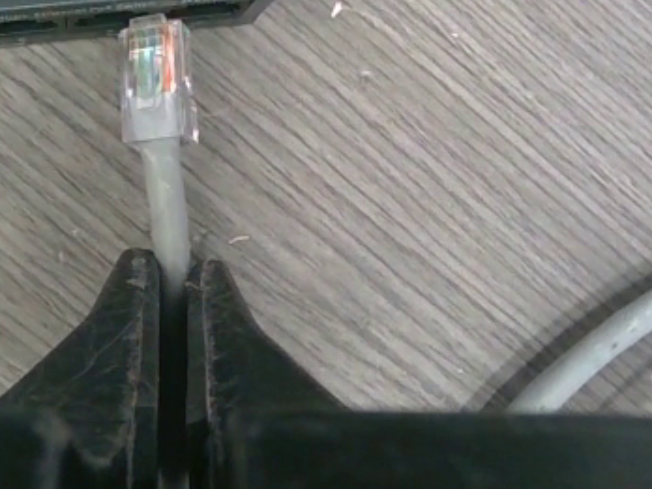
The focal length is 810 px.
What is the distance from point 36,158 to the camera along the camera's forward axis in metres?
0.143

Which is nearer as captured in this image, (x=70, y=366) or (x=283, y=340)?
(x=70, y=366)

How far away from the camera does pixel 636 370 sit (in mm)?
178

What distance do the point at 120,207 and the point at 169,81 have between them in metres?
0.035

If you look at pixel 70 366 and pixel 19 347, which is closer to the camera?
pixel 70 366

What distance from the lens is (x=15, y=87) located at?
14.2 centimetres

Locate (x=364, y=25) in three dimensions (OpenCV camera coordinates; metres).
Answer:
(0.007, -0.044, 0.162)

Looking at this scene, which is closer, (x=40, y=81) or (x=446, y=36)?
(x=40, y=81)

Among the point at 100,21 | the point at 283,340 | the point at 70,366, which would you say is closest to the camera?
the point at 70,366

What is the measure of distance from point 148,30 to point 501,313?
9.1cm

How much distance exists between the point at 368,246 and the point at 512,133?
38mm

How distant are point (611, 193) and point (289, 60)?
0.072 meters

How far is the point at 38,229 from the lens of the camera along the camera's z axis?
0.144m

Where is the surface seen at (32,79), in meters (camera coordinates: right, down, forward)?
(-0.055, -0.031, 0.143)

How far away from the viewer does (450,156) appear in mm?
167

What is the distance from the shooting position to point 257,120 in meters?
0.156

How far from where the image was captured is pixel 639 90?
0.588 ft

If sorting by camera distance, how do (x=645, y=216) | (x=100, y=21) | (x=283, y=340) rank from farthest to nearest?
(x=645, y=216) → (x=283, y=340) → (x=100, y=21)

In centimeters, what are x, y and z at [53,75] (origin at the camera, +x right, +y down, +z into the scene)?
(-5.1, -3.1, 14.4)

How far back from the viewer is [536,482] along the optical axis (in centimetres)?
3.5

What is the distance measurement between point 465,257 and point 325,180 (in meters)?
0.032

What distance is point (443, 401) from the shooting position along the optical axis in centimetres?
16.6

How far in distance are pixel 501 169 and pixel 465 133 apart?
1.0cm
